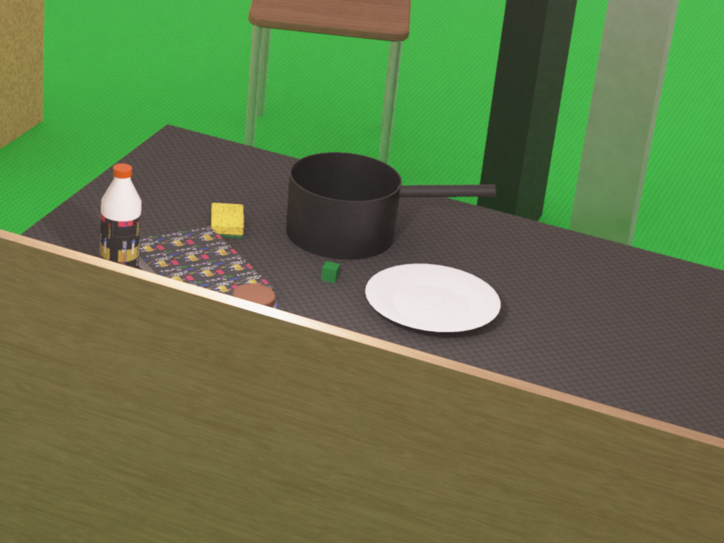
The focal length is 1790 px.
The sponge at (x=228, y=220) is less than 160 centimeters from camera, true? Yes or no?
no

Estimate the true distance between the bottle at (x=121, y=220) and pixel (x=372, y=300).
~43 centimeters

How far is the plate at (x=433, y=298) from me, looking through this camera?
~304 centimeters

